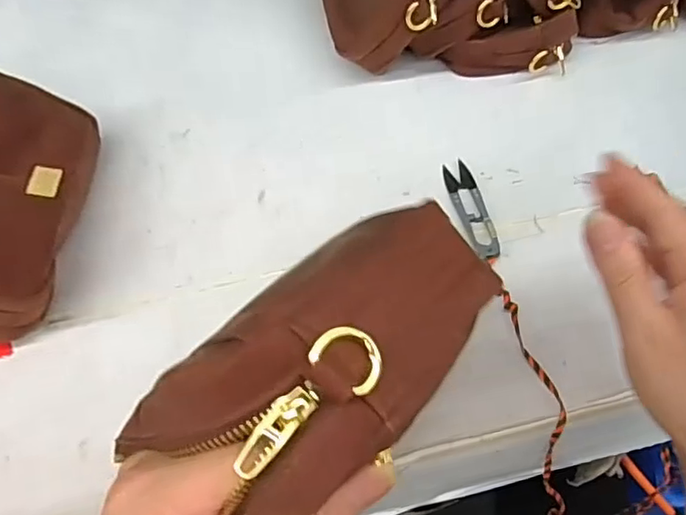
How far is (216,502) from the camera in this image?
7.73 inches

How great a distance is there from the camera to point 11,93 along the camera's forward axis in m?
0.50

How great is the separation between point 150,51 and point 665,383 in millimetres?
558

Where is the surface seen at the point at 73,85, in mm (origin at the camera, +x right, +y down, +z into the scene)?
(-222, -146, 595)

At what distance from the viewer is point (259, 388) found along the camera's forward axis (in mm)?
189

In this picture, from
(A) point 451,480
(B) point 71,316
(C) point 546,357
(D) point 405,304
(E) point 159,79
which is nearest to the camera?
(D) point 405,304

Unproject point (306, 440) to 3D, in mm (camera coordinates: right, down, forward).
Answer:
(-10, 58, 188)

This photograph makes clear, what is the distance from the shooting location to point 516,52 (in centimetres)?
50.8

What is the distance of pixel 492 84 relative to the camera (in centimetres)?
53.2

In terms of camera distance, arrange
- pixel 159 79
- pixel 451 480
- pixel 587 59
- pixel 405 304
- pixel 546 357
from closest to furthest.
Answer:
1. pixel 405 304
2. pixel 546 357
3. pixel 451 480
4. pixel 587 59
5. pixel 159 79

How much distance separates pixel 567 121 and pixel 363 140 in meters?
0.18

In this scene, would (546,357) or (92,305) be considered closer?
(546,357)

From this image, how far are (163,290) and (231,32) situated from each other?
30.1cm

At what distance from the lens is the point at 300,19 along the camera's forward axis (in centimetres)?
62.4

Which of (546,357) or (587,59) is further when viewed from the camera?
(587,59)

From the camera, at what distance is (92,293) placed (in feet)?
1.53

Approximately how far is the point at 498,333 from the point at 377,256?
19.4cm

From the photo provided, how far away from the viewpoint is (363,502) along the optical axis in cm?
20.6

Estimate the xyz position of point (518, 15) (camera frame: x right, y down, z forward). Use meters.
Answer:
(0.157, -0.211, 0.512)

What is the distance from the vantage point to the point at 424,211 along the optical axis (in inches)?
9.05

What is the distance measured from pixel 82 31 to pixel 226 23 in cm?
13.0

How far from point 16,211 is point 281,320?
11.82 inches
